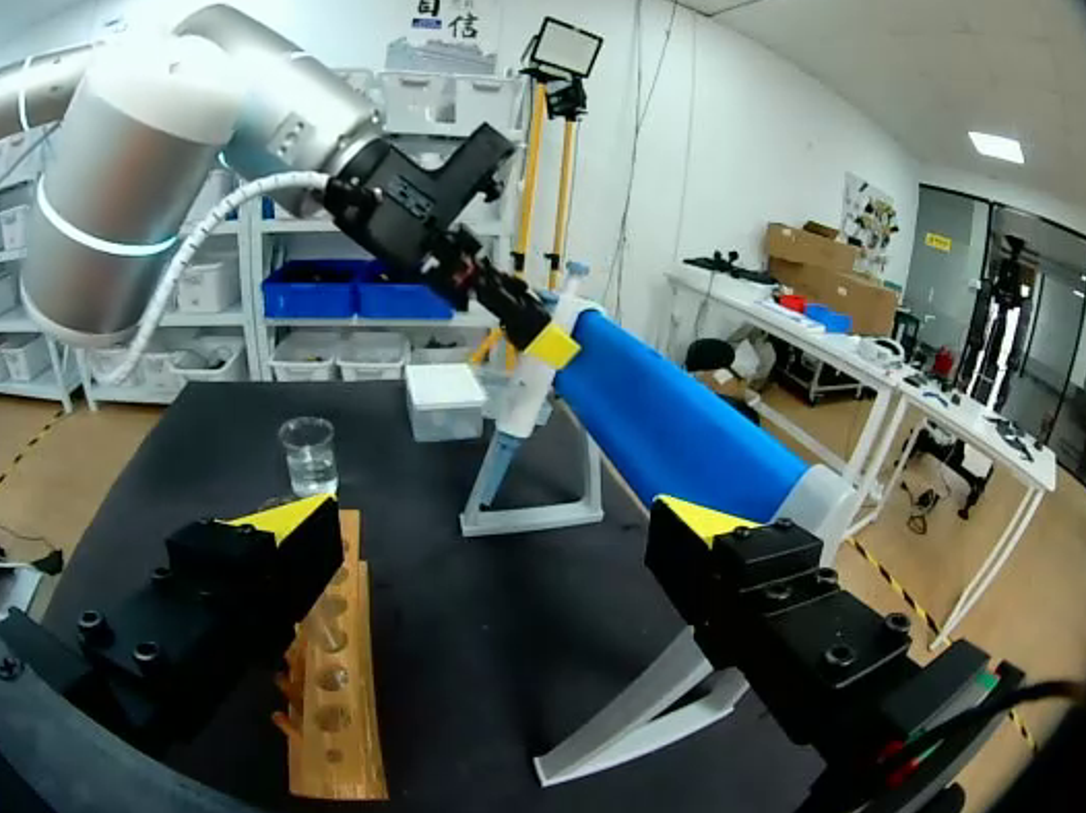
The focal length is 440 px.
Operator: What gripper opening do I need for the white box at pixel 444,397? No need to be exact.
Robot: Approx. 11 centimetres
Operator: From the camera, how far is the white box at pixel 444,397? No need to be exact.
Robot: Approx. 61 centimetres
